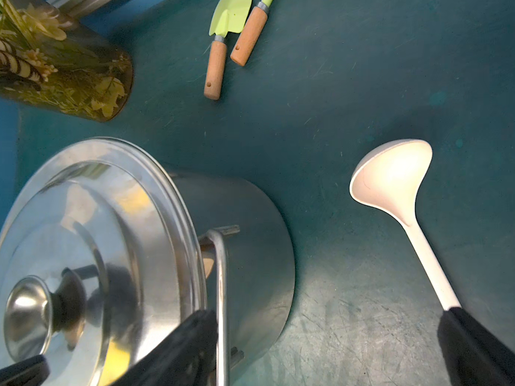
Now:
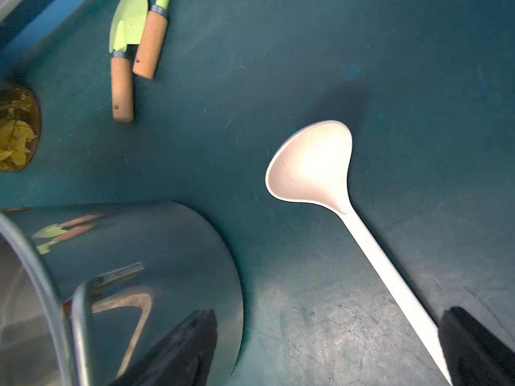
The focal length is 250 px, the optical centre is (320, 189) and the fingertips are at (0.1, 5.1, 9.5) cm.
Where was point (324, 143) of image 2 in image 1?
[406, 159]
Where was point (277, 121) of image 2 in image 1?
[355, 128]
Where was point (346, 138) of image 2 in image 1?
[427, 158]
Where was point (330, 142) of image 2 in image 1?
[412, 159]
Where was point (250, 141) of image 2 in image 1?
[326, 140]
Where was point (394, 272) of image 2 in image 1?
[450, 290]
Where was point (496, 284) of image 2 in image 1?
out of view
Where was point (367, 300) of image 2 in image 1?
[414, 310]
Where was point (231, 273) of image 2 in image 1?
[289, 256]
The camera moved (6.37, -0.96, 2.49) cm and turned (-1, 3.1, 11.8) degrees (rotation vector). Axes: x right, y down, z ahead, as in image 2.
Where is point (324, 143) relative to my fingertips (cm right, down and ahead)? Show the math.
Same point in image 1: (406, 159)
Lens distortion: small
With the camera's turn undone = (406, 159) rotated by (1, -3.1, -11.8) degrees = (383, 140)
Disparity in x = 383 − 324 = 59 px
Pixels from centre = 383 − 320 = 63 px
Depth = (focal length × move right − pixels from centre × move ahead) ÷ disparity = (250 × 6.37 − 63 × 2.49) ÷ 59 = (1592.5 − 156.87) ÷ 59 = 1435.63 ÷ 59 = 24.3 cm
Right of the camera ≈ 0.3 cm
Down from the camera ≈ -4.1 cm
From the fingertips = (right, down, depth) − fingertips = (0.3, -4.1, 24.3) − (0.1, 5.1, 9.5) = (0.2, -9.2, 14.8) cm
Is that point where the fingertips would close? no
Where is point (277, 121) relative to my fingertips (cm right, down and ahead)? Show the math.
Same point in image 1: (355, 128)
Lens distortion: small
With the camera's turn undone = (355, 128) rotated by (1, -3.1, -11.8) degrees = (328, 119)
Disparity in x = 328 − 277 = 51 px
Pixels from centre = 328 − 320 = 8 px
Depth = (focal length × move right − pixels from centre × move ahead) ÷ disparity = (250 × 6.37 − 8 × 2.49) ÷ 51 = (1592.5 − 19.92) ÷ 51 = 1572.58 ÷ 51 = 30.8 cm
Right of the camera ≈ -5.4 cm
Down from the camera ≈ -7.8 cm
From the fingertips = (right, down, depth) − fingertips = (-5.4, -7.8, 30.8) − (0.1, 5.1, 9.5) = (-5.5, -12.9, 21.3) cm
Is that point where the fingertips would close? no
